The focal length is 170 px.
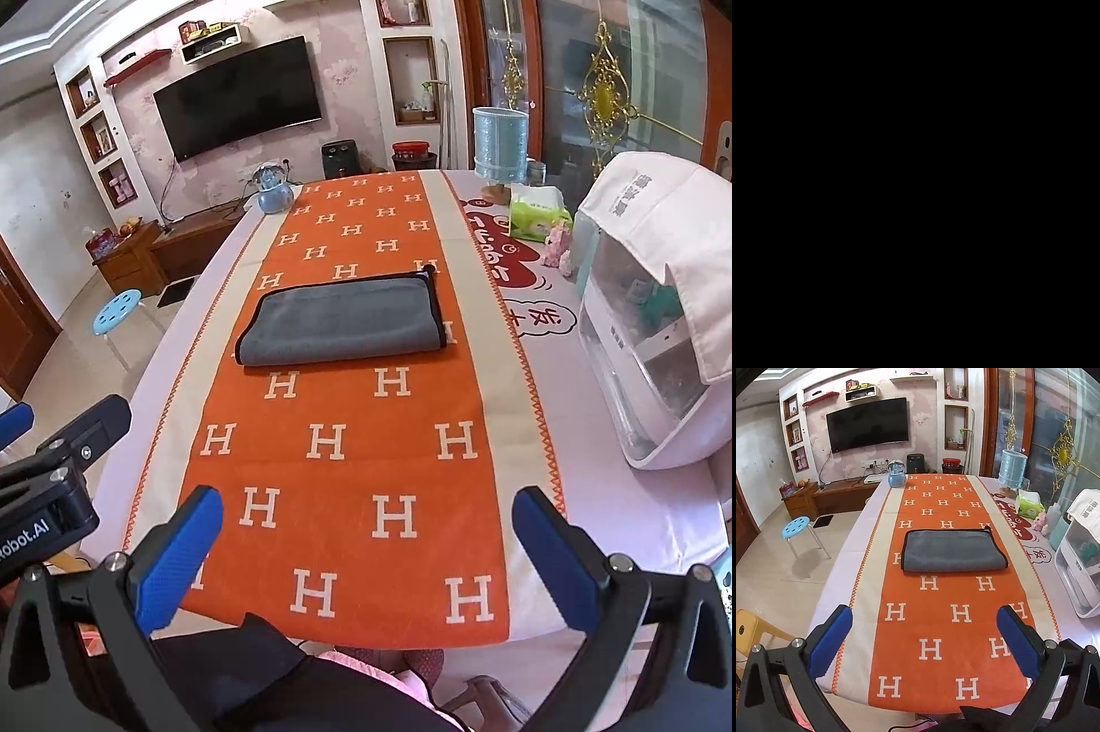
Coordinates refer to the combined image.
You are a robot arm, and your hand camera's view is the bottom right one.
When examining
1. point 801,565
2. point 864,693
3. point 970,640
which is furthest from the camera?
point 801,565

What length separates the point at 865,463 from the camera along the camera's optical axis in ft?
7.147

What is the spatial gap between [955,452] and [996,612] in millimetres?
2170

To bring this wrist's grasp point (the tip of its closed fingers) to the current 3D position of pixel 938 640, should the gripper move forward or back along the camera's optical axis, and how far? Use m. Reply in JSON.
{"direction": "forward", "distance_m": 0.195}

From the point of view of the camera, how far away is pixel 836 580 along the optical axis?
1.496 feet

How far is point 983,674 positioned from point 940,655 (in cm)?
9.9

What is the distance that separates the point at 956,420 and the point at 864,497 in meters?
1.607

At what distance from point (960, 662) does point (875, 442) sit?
2.438m

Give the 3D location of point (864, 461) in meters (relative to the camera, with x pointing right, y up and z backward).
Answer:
(-0.773, 1.282, -2.161)

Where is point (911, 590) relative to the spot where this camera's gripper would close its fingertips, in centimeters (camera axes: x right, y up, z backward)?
(-2.0, -6.0, -29.4)

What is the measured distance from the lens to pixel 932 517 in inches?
26.41

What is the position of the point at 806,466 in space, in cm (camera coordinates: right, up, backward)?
(-175.7, 133.7, -205.7)

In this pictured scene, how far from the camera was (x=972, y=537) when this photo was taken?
55.5cm

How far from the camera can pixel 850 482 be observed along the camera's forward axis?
2202mm

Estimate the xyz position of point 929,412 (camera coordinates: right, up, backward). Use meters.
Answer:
(0.133, 1.767, -1.688)

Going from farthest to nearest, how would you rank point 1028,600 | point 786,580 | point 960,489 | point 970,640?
point 786,580
point 960,489
point 1028,600
point 970,640

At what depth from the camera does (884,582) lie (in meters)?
0.447

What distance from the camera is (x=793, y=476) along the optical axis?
2142 millimetres

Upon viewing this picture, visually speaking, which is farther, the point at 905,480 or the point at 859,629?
the point at 905,480

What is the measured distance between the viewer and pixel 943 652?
30.3 centimetres

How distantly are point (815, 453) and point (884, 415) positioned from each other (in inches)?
46.98

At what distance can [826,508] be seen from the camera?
2.254 meters

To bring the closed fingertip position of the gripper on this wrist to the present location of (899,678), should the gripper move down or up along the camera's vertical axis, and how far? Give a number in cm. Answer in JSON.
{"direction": "down", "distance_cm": 20.8}

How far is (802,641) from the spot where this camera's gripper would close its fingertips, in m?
0.090

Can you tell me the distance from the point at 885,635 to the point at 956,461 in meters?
1.986

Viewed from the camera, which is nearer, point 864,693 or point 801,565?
point 864,693

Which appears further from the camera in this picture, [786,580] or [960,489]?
[786,580]
